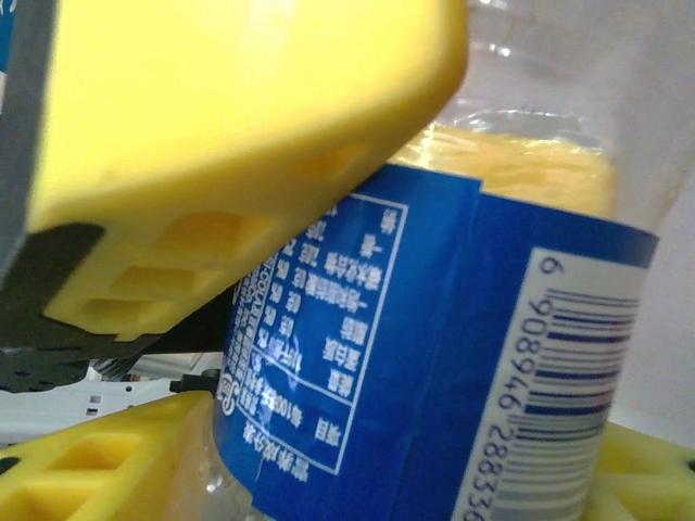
Q: I want to know how far the surface at (421, 498) is from the camera.
A: About 44 millimeters from the camera.
Q: i need the depth for the surface at (677, 357)
A: It's 240 millimeters away.
Q: Depth reading at the surface at (92, 284)?
A: Somewhere near 45 millimeters.
Q: Can you measure the surface at (677, 357) to the surface at (685, 279)?
A: Approximately 47 millimeters.
Q: I need to know which is nearer the camera, the surface at (251, 454) or the surface at (685, 279).
A: The surface at (251, 454) is the nearer one.
Q: Determine the distance from the surface at (92, 284) to the surface at (129, 469).
A: That's roughly 33 millimeters.
Q: I need the actual distance from the surface at (71, 474) to the surface at (421, 498), not the on-screen one.
A: That's roughly 50 millimeters.
